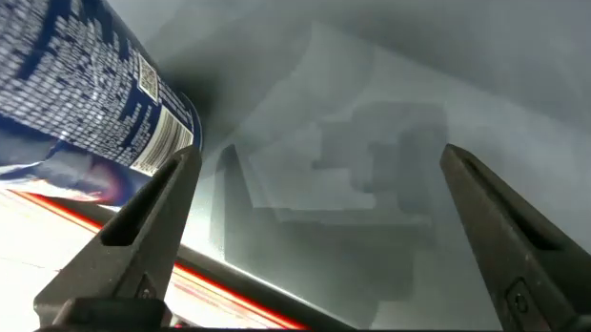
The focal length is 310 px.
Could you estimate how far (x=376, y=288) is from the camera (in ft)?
0.497

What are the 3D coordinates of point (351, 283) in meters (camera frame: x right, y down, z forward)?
(0.027, 0.057, 0.152)

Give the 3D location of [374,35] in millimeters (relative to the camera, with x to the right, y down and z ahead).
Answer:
(46, -76, 185)

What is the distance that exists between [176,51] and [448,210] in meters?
0.171

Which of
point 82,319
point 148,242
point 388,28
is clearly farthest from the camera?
point 388,28

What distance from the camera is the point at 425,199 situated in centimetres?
16.2

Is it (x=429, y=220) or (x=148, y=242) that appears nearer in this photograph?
(x=148, y=242)

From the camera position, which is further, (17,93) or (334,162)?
(334,162)

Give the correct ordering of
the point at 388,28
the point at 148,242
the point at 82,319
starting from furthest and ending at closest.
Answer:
the point at 388,28 > the point at 148,242 > the point at 82,319

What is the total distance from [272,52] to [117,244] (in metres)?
0.134

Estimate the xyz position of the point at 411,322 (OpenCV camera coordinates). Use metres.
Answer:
(0.054, 0.073, 0.147)

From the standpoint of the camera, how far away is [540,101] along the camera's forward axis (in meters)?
0.177

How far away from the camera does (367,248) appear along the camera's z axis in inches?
6.14

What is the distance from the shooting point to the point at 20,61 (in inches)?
2.74

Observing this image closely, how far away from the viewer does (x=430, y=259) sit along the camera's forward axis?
15.5cm

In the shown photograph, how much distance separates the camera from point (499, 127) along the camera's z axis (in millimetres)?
173

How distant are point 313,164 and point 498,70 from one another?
0.122m

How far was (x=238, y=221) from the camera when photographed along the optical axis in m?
0.158

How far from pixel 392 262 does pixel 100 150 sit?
0.133 m

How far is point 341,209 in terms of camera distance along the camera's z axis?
0.525 feet

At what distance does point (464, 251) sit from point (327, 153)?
0.275 ft

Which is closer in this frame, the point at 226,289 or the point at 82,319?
the point at 82,319
